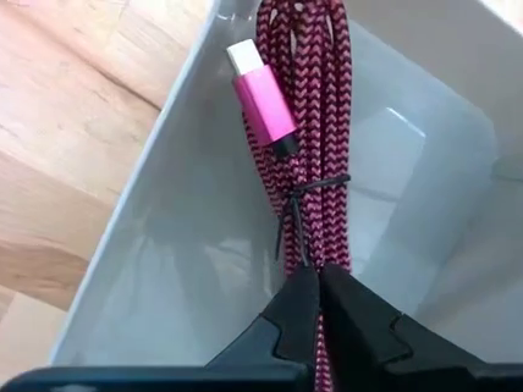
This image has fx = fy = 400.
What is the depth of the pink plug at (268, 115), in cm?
10.4
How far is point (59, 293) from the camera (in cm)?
15.2
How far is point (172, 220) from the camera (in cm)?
15.3
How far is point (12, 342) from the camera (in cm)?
15.3
